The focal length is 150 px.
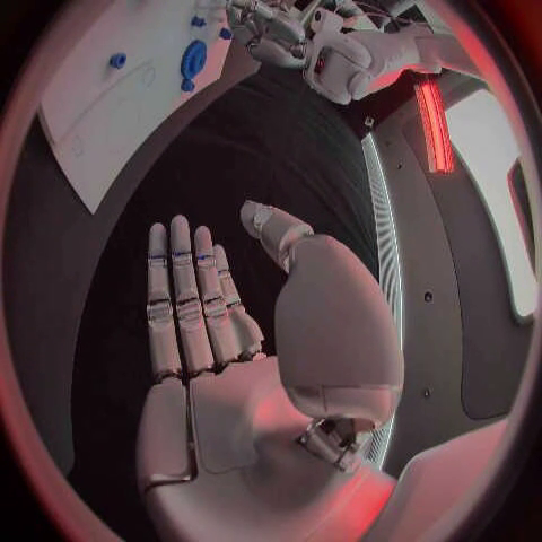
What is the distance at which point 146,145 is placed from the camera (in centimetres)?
17.9

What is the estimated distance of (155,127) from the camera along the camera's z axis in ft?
0.57

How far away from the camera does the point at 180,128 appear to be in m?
0.26

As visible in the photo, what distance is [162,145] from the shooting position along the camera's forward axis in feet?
0.75

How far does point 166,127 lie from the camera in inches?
8.15

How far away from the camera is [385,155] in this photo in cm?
172.0

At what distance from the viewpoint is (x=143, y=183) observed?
0.22 meters

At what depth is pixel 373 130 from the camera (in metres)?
1.99

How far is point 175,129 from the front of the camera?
9.55 inches
